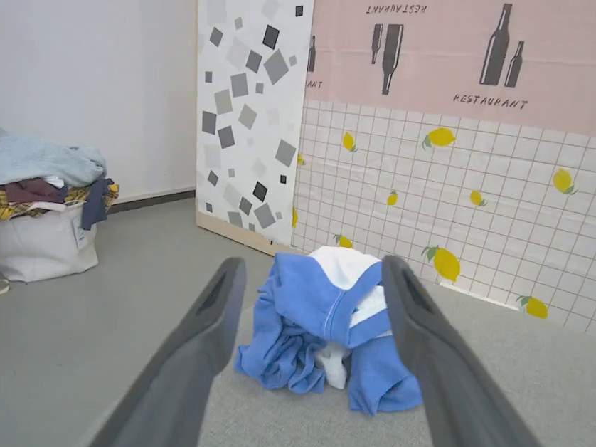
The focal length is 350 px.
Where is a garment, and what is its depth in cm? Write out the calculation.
Location: (329, 335)
Edge pixels: (328, 384), (361, 252)
Apparent size = √((361 − 328)² + (384 − 252)²) = 136 px
Real size ≈ 13.1 cm
Depth = focal length × real size ÷ apparent size = 350 × 13.1 ÷ 136 = 33.7 cm
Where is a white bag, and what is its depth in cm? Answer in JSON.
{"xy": [35, 241], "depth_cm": 106.2}
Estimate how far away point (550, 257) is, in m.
0.873
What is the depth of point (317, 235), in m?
1.262
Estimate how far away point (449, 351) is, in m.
0.074
